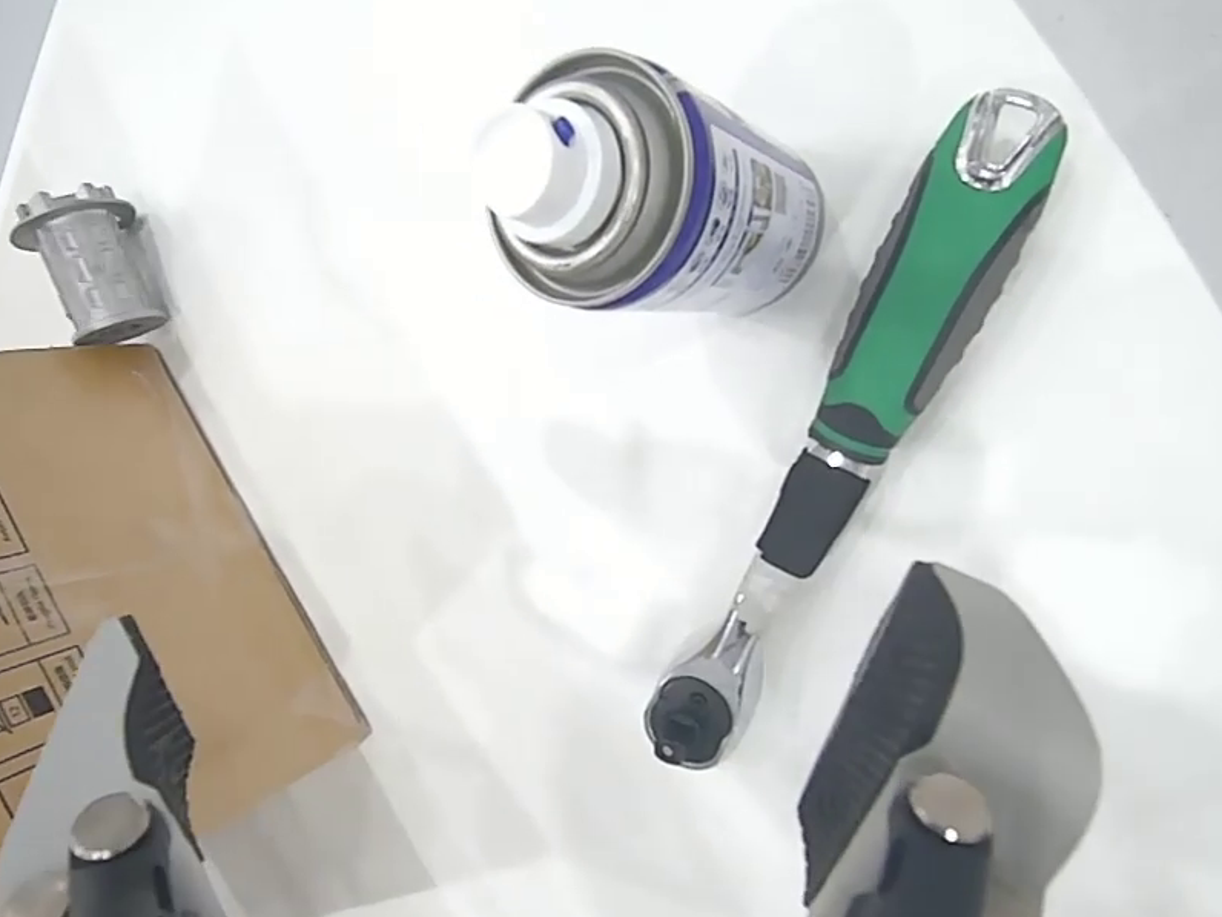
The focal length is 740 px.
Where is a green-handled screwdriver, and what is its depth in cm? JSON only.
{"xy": [981, 188], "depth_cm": 16.2}
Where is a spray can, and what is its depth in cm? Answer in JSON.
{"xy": [620, 188], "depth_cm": 13.1}
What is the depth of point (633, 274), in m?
0.14
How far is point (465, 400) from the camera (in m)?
0.29
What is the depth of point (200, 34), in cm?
30.5
